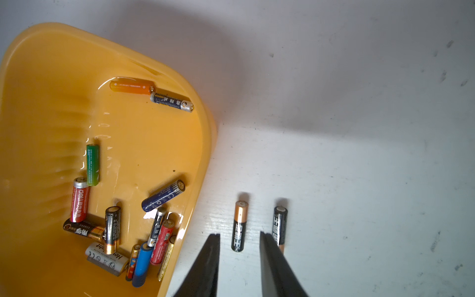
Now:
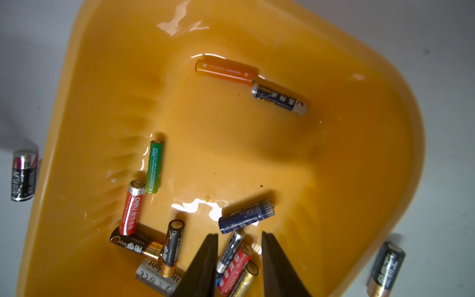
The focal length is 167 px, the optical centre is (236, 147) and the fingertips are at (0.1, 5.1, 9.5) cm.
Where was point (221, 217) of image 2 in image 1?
[144, 199]
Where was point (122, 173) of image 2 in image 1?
[66, 172]
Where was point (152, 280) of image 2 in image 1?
[98, 259]
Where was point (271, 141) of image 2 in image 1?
[174, 134]
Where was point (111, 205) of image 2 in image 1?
[62, 198]
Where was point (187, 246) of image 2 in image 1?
[124, 227]
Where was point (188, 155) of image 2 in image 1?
[117, 152]
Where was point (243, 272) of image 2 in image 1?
[167, 243]
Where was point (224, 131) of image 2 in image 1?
[140, 131]
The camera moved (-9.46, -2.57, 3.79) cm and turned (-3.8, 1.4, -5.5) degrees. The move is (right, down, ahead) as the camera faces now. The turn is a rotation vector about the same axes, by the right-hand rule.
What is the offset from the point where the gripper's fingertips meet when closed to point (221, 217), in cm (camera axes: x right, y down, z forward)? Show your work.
In image 1: (144, 199)
Lens distortion: small
Without the rotation = (144, 199) rotated by (3.8, -1.4, 5.5) degrees = (136, 179)
Shift in x = 136 − 221 = -85 px
Pixels from centre = 136 − 236 = -100 px
Depth = (focal length × move right − pixels from centre × move ahead) ÷ shift = (167 × (-9.46) − (-100) × 3.79) ÷ (-85) = (-1579.82 − (-379)) ÷ (-85) = -1200.82 ÷ (-85) = 14.1 cm
Right of the camera ≈ -1.3 cm
Down from the camera ≈ 5.6 cm
From the fingertips = (right, down, depth) − fingertips = (-1.3, 5.6, 14.1) − (0.1, 5.1, 9.5) = (-1.4, 0.5, 4.6) cm
Between the fingers? no
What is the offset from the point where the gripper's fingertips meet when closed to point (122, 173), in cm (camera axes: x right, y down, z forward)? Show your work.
In image 1: (66, 172)
Lens distortion: small
Without the rotation = (66, 172) rotated by (3.8, -1.4, 5.5) degrees = (57, 144)
Shift in x = 57 − 122 = -65 px
Pixels from centre = 57 − 236 = -179 px
Depth = (focal length × move right − pixels from centre × move ahead) ÷ shift = (167 × (-9.46) − (-179) × 3.79) ÷ (-65) = (-1579.82 − (-678.41)) ÷ (-65) = -901.41 ÷ (-65) = 13.9 cm
Right of the camera ≈ -9.6 cm
Down from the camera ≈ 2.0 cm
From the fingertips = (right, down, depth) − fingertips = (-9.6, 2.0, 13.9) − (0.1, 5.1, 9.5) = (-9.7, -3.1, 4.4) cm
Between the fingers? no
